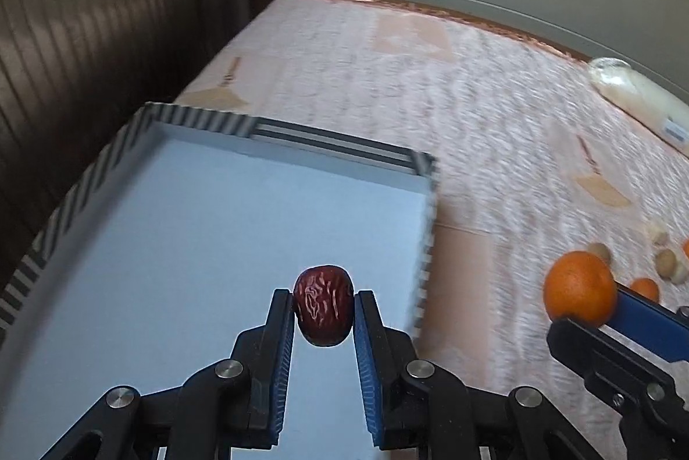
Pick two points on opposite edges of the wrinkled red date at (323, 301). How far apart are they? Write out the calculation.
True size ≈ 2.8 cm
Edges: (322, 265), (326, 347)
Size in the image = √((326 − 322)² + (347 − 265)²) = 82 px
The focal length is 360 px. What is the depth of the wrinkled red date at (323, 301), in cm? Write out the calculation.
Depth = focal length × true size ÷ size in the image = 360 × 2.8 ÷ 82 = 12.3 cm
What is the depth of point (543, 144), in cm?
30.0
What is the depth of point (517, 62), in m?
0.404
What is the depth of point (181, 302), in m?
0.192
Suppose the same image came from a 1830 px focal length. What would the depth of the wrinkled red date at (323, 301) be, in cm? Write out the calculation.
Depth = focal length × true size ÷ size in the image = 1830 × 2.8 ÷ 82 = 62.5 cm
